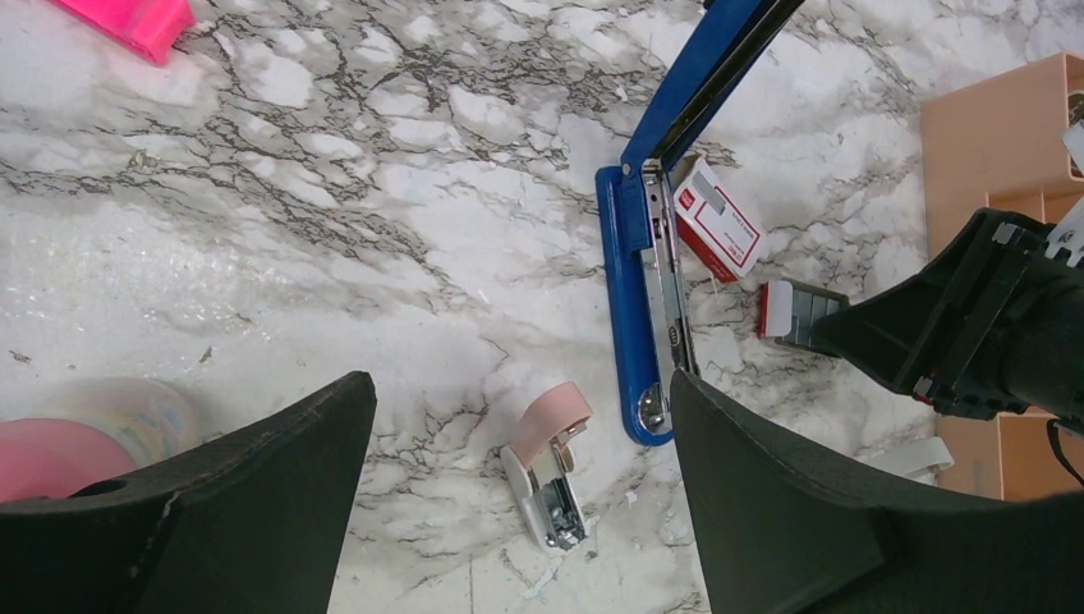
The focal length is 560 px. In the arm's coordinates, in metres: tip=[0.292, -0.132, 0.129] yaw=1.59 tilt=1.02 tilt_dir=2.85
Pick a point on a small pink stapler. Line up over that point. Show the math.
Small pink stapler: at (141, 26)
Spot straight below the gripper: (417, 372)
Error right in the image: about -0.107 m
Error up in the image: about 0.126 m
Image right, in the arm's axes = (cos(yaw), sin(yaw)) = (cos(1.59), sin(1.59)) = (-0.019, 1.000)
Image up, in the arm's axes = (-sin(yaw), cos(yaw)) = (-1.000, -0.019)
Move = error right * image right + error up * image up = -0.107 * (-0.019, 1.000) + 0.126 * (-1.000, -0.019) = (-0.124, -0.109) m
New position = tip + move = (0.292, -0.132) + (-0.124, -0.109) = (0.168, -0.241) m
Distance to move = sqrt((-0.124)^2 + (-0.109)^2) = 0.165 m
Lined up to begin with (within 0.02 m)? 0.165 >= 0.02, so no
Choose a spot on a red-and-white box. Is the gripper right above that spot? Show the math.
Red-and-white box: at (720, 230)
Spot straight below the gripper: (417, 372)
Error right in the image: about 0.167 m
Error up in the image: about 0.079 m
Image right, in the arm's axes = (cos(yaw), sin(yaw)) = (cos(1.59), sin(1.59)) = (-0.019, 1.000)
Image up, in the arm's axes = (-sin(yaw), cos(yaw)) = (-1.000, -0.019)
Move = error right * image right + error up * image up = 0.167 * (-0.019, 1.000) + 0.079 * (-1.000, -0.019) = (-0.082, 0.165) m
New position = tip + move = (0.292, -0.132) + (-0.082, 0.165) = (0.210, 0.033) m
Distance to move = sqrt((-0.082)^2 + 0.165^2) = 0.184 m
Lined up (within 0.02 m)? 0.184 >= 0.02, so no
